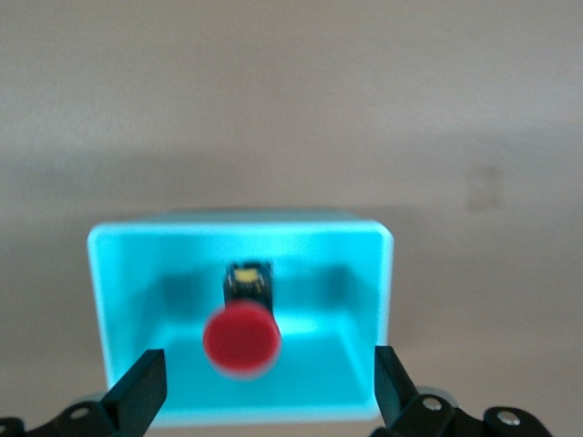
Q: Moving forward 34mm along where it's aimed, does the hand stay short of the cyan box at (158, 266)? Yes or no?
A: Yes.
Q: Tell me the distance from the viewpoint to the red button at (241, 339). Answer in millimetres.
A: Approx. 166mm.
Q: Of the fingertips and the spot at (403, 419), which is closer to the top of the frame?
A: The fingertips.
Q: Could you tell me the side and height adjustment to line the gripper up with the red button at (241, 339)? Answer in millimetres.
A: 14mm to the left; 7mm up.
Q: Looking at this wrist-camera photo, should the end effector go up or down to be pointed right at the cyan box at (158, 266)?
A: Up.
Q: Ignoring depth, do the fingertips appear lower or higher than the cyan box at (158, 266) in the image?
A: Lower.
